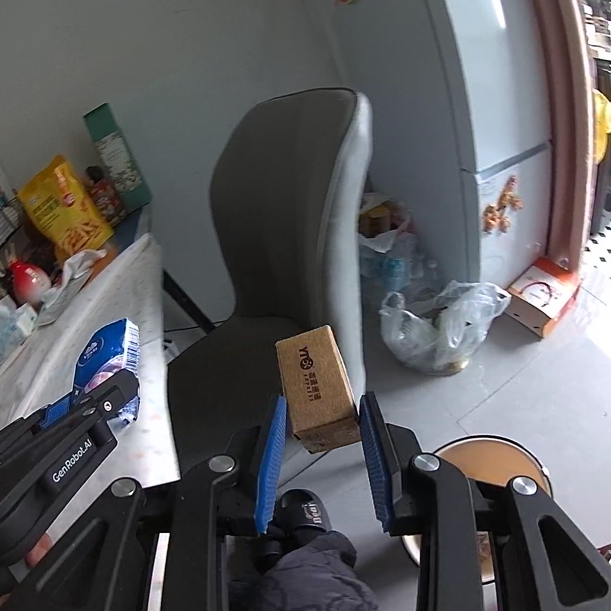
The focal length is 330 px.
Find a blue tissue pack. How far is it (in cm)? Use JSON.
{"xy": [112, 349], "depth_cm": 17.2}
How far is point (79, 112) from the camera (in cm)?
66.2
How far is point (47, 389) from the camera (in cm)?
35.8
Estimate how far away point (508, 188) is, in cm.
78.1
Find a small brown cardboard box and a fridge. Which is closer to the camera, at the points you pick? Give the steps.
Small brown cardboard box: pixel (321, 409), depth ~ 12.5 cm
Fridge: pixel (441, 50), depth ~ 52.5 cm
Depths: 12.5 < 52.5
Closer to the camera: small brown cardboard box
